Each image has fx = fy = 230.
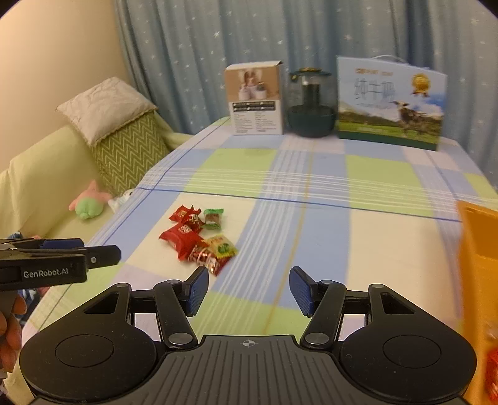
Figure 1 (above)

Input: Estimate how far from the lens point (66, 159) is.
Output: 90.1cm
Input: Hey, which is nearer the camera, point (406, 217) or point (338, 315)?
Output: point (338, 315)
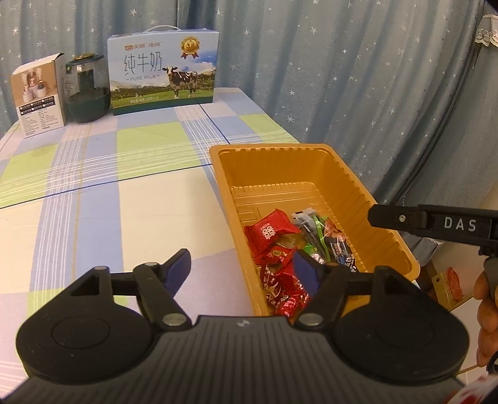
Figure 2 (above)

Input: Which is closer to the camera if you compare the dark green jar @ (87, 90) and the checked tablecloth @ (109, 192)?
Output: the checked tablecloth
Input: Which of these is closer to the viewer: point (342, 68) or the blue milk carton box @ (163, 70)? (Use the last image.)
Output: the blue milk carton box @ (163, 70)
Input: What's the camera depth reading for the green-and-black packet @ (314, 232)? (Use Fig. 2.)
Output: 29.8cm
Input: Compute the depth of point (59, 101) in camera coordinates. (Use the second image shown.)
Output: 40.8cm
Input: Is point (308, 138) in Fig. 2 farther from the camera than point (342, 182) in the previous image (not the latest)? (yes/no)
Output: yes
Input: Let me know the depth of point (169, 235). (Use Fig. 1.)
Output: 31.4cm
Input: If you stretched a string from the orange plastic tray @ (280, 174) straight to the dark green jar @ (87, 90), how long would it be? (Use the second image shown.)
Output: 49.5cm
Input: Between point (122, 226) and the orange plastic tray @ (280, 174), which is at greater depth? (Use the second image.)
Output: the orange plastic tray @ (280, 174)
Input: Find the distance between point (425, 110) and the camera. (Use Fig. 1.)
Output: 38.9cm
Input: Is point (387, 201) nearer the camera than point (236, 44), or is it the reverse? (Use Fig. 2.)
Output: point (236, 44)
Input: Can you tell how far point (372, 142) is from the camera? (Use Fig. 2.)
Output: 97.0cm
